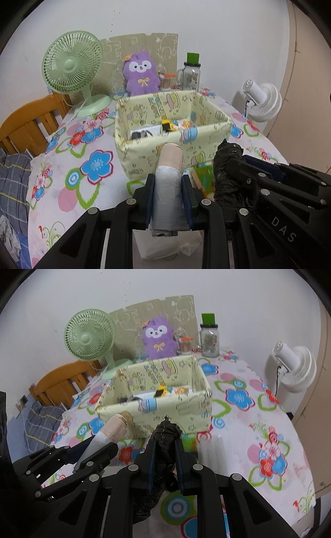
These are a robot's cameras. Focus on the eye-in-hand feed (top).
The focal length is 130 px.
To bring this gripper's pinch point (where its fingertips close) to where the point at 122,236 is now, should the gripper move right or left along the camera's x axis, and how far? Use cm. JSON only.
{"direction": "left", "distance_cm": 2.1}

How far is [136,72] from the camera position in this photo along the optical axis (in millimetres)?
423

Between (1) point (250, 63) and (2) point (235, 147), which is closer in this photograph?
(2) point (235, 147)

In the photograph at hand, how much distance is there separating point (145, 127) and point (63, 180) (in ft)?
0.792

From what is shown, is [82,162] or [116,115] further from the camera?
[82,162]

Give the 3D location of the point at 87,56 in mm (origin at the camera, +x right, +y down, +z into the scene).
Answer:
(-231, -256, 248)

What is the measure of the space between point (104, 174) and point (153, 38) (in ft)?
1.871

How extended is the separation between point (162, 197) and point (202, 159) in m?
0.158

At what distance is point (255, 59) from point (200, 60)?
46.4 cm

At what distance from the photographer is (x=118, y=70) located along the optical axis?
0.477 metres

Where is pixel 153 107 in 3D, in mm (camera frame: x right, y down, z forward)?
(-30, -86, 289)

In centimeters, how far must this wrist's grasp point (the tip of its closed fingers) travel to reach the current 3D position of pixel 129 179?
11.2

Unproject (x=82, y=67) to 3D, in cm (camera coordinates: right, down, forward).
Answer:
(-24.9, -22.8, 26.1)

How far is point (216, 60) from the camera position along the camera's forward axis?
21.80 inches

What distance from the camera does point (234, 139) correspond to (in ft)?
1.019

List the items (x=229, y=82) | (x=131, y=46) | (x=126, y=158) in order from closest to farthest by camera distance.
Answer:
(x=126, y=158) → (x=131, y=46) → (x=229, y=82)

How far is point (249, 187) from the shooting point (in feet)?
0.286

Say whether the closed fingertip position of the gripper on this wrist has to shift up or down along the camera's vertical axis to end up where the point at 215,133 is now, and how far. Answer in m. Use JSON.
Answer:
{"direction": "up", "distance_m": 0.053}

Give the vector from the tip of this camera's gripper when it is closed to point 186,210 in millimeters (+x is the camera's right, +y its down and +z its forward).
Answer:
(14, 11, -50)

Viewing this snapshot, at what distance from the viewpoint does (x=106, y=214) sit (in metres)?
0.067

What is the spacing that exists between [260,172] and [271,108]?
27.90 inches

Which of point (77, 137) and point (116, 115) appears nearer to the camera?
point (116, 115)

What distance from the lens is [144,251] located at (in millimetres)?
136

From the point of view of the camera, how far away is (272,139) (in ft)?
3.297

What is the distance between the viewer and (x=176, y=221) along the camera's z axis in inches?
3.36

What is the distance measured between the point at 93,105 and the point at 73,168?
28.5 centimetres

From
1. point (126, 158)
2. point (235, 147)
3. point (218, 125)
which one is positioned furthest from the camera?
point (218, 125)
